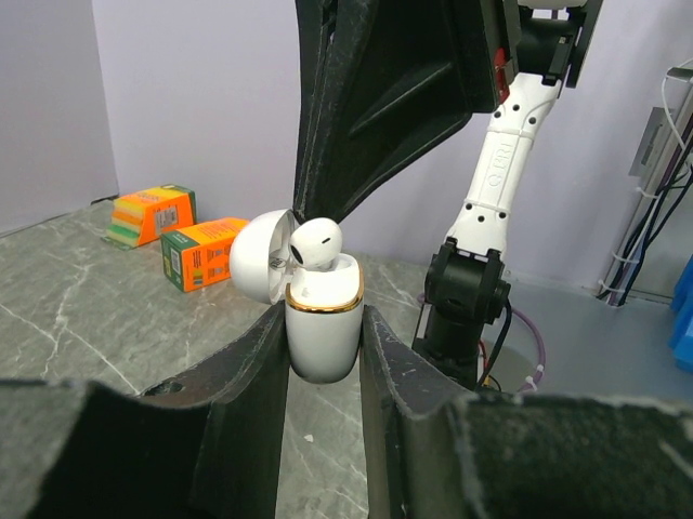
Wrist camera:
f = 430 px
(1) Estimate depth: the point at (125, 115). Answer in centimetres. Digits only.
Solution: 86.7
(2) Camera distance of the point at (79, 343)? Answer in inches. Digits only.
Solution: 19.6
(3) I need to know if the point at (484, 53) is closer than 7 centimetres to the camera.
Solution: no
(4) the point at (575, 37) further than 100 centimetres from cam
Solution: no
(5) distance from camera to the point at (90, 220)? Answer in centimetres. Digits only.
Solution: 80.7
